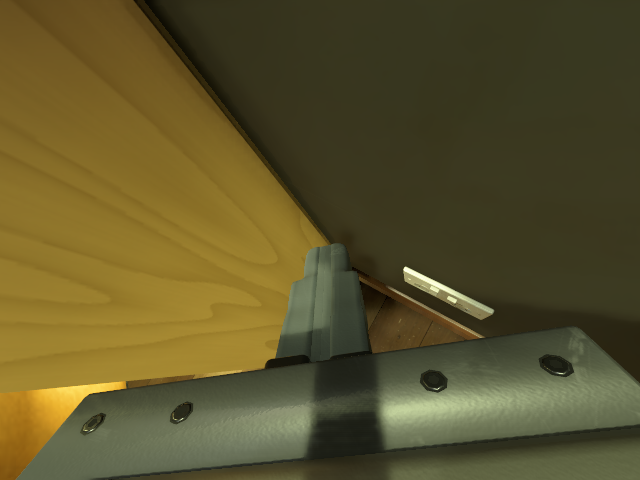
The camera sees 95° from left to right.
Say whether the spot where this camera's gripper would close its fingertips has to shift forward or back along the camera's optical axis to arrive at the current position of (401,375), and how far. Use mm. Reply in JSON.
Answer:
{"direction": "back", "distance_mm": 96}

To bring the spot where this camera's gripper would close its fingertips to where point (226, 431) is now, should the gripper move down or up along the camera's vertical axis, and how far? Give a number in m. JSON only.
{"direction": "down", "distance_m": 0.024}

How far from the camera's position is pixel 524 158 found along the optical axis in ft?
0.51

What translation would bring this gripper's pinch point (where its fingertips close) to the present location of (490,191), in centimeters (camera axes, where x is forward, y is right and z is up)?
(4.5, 10.9, 4.4)

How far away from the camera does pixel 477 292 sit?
41.5 centimetres

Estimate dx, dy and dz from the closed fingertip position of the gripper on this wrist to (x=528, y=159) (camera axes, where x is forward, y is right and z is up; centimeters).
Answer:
(0.4, 10.5, 5.4)

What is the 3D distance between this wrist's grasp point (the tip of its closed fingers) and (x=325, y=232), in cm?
47.1

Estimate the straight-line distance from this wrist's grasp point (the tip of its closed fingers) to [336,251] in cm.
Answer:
1.6

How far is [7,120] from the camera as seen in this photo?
175 mm

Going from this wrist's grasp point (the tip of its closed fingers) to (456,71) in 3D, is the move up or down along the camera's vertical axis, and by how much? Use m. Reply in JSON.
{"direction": "up", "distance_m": 0.088}

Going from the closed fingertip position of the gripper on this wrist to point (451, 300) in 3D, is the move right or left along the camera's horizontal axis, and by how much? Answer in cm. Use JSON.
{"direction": "right", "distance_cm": 20.5}

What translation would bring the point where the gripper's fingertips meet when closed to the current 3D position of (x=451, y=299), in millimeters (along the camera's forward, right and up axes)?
(320, 205, -84)

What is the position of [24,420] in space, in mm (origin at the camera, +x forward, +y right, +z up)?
(366, -366, -224)

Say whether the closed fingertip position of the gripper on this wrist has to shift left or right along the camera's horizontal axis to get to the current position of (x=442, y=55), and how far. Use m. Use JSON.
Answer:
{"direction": "right", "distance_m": 0.049}

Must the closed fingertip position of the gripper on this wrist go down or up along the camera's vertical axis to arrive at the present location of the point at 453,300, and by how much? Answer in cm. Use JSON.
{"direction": "down", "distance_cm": 8.5}

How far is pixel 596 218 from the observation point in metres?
0.17

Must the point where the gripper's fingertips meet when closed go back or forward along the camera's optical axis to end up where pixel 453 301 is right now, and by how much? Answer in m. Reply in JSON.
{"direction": "forward", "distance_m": 0.318}
